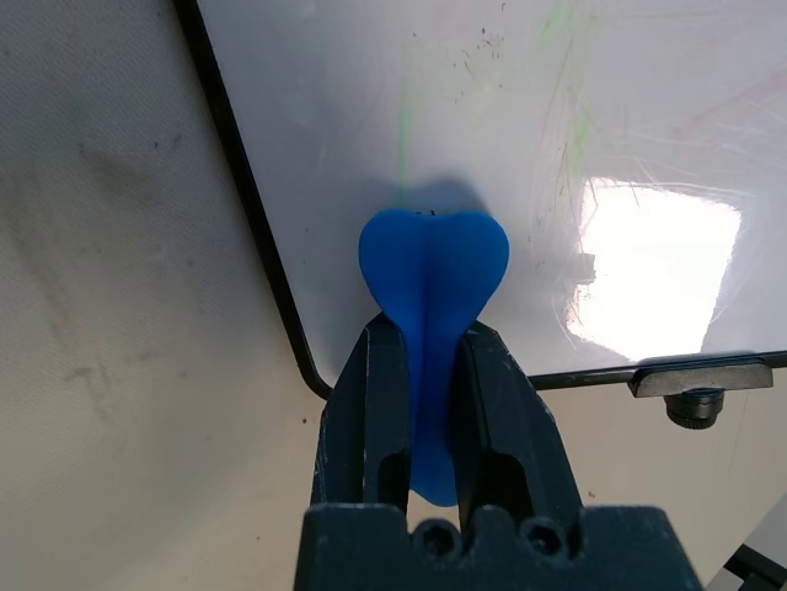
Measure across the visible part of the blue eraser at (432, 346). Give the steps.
True span ≈ 6.6 cm
Edge pixels: (430, 500), (435, 214)
Span in pixels = √((435 − 430)² + (500 − 214)²) = 286 px
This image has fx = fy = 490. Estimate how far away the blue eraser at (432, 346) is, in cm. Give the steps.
Depth = focal length × true span / span in pixels = 490 × 6.6 / 286 = 11.3 cm
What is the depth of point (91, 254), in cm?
10.3
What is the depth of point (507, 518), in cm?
6.3
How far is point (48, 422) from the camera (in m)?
0.10
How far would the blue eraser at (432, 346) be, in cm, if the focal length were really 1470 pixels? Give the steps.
Depth = focal length × true span / span in pixels = 1470 × 6.6 / 286 = 33.9 cm
